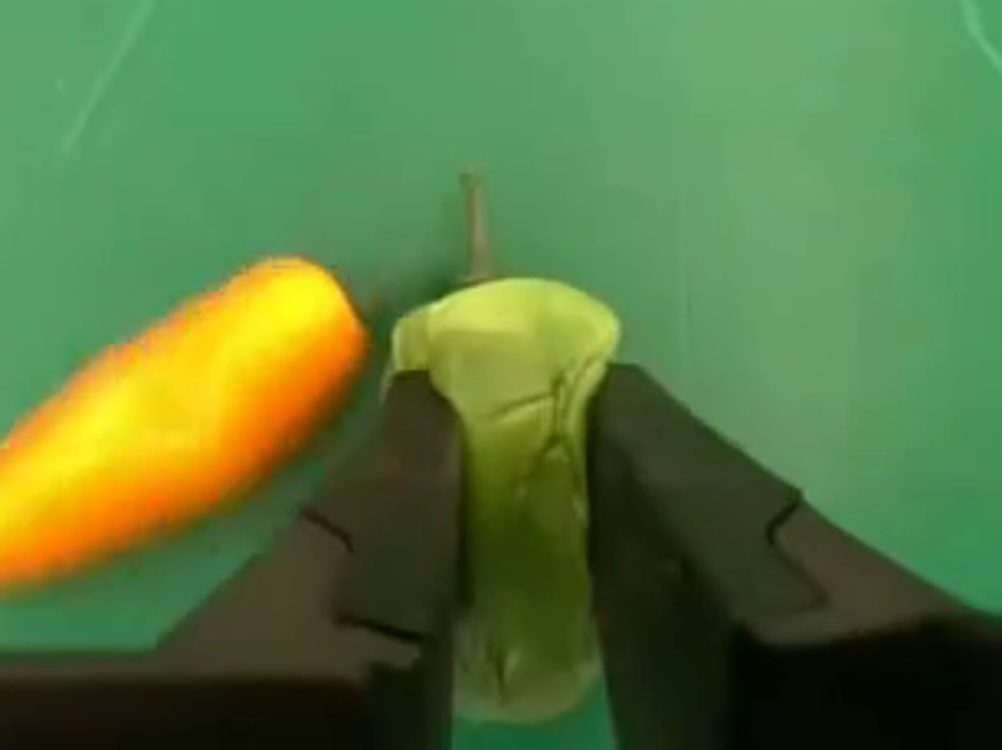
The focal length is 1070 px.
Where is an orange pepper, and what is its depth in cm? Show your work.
Location: (126, 424)
Edges: (81, 369), (177, 533)
Apparent size = sqrt((177 - 81)^2 + (533 - 369)^2) = 190 px
True size: about 2.0 cm
Distance from the camera = focal length * true size / apparent size = 1070 * 2.0 / 190 = 11.3 cm
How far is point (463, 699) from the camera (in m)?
0.099
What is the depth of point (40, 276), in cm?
11.9
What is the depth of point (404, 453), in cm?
8.5
